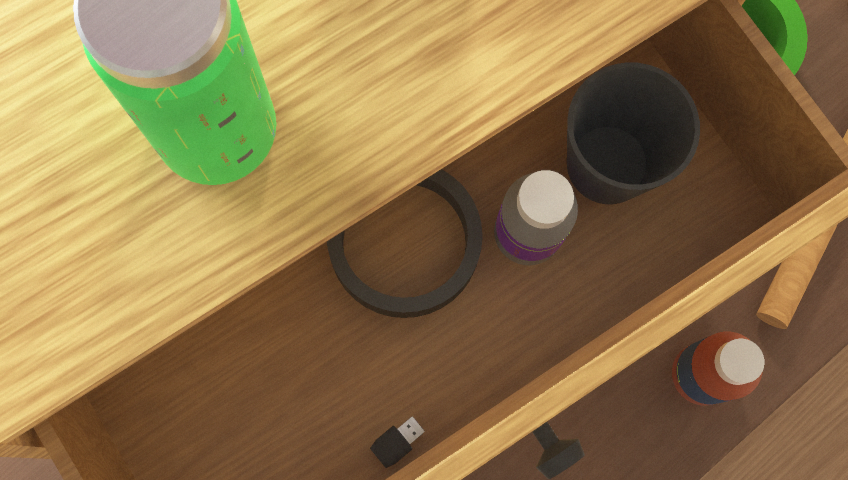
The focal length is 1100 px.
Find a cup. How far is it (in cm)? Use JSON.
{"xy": [629, 132], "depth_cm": 69.7}
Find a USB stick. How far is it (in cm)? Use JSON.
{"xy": [396, 442], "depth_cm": 65.0}
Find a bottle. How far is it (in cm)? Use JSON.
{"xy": [718, 369], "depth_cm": 74.5}
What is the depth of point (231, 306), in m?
0.675
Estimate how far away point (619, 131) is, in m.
0.699
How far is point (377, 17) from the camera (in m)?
0.559
